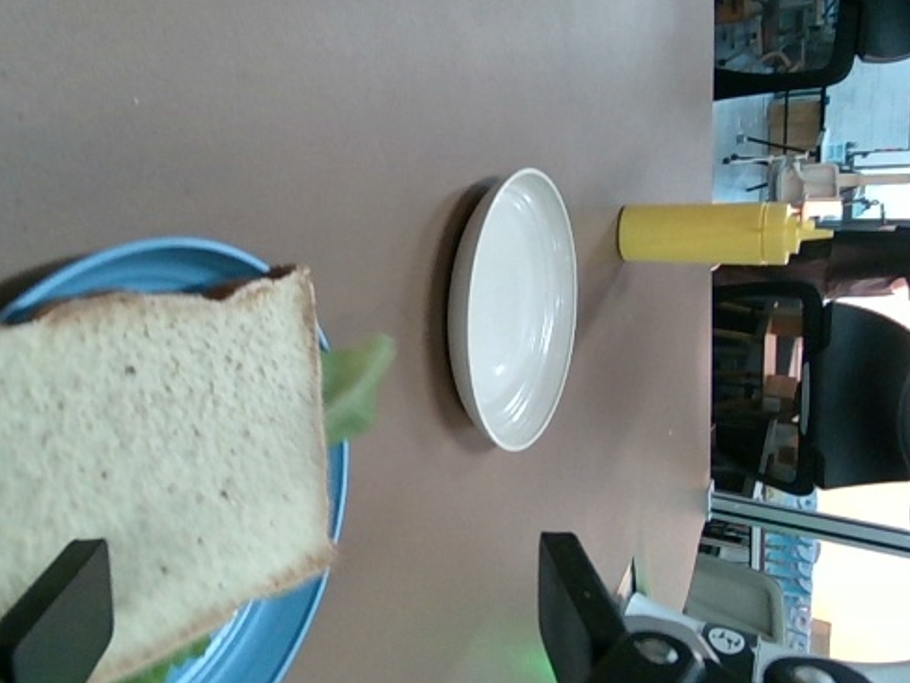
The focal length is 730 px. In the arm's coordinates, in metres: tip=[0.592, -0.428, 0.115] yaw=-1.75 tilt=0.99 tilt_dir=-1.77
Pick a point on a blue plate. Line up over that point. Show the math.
Blue plate: at (243, 667)
Where the gripper would land: (118, 485)
Offset right in the picture ≈ 0.075 m
Offset up in the picture ≈ -0.109 m
Picture right, in the arm's axes = (cos(yaw), sin(yaw)) = (cos(-1.75), sin(-1.75)) = (-0.178, -0.984)
Picture up, in the arm's axes = (-sin(yaw), cos(yaw)) = (0.984, -0.178)
Move = offset right × picture right + offset up × picture up = 0.075 × (-0.178, -0.984) + (-0.109) × (0.984, -0.178) = (-0.121, -0.054) m
Goal = tip + move = (0.592, -0.428) + (-0.121, -0.054) = (0.471, -0.482) m
Distance to move = √((-0.121)² + (-0.054)²) = 0.133 m
Lined up before moving (within 0.02 m)? 0.133 ≥ 0.02, so no
